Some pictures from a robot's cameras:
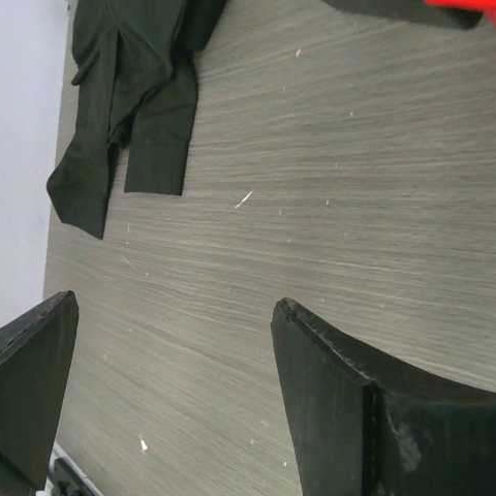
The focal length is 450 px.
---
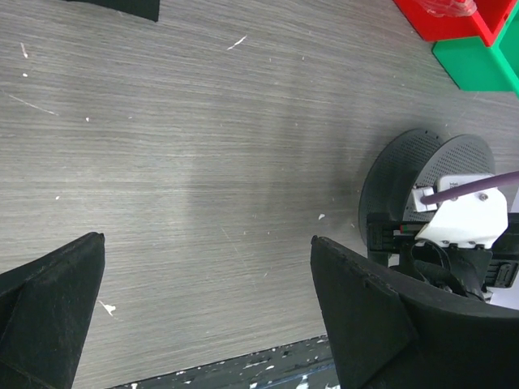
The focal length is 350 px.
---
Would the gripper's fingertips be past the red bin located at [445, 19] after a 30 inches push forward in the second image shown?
yep

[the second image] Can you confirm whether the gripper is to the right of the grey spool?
nope

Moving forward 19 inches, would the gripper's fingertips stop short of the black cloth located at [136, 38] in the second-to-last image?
nope

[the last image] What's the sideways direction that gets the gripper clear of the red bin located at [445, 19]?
left

